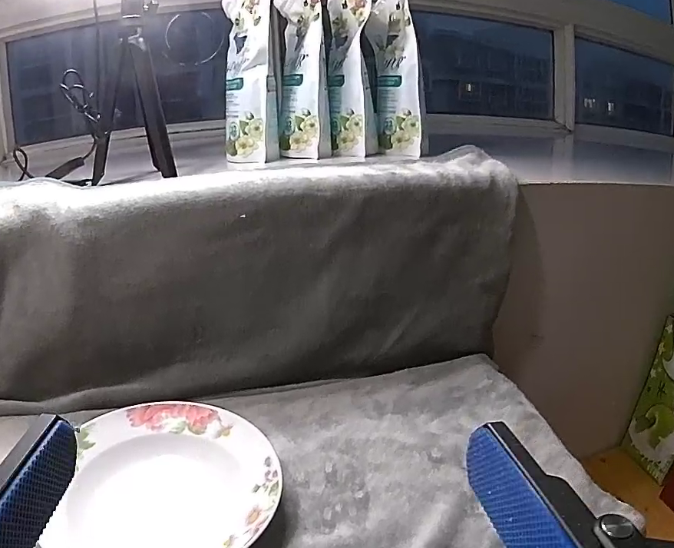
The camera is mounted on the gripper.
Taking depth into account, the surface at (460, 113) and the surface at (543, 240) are 0.896 m apart.
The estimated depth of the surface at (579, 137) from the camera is 1.331 m.
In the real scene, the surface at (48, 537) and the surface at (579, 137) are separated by 1.586 m, point to point.
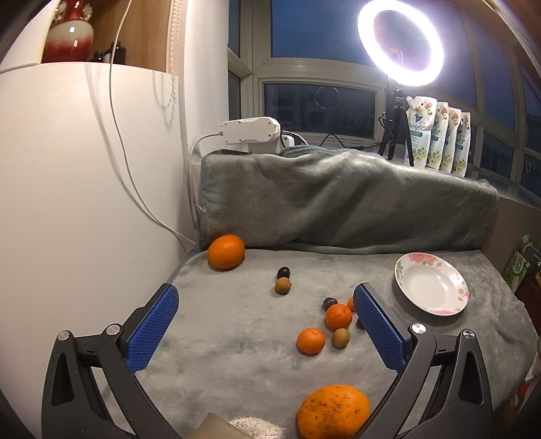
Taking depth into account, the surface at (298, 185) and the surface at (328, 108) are 0.906 m apart.
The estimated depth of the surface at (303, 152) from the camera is 0.368 m.
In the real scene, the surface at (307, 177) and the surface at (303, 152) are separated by 0.048 m, point to point.
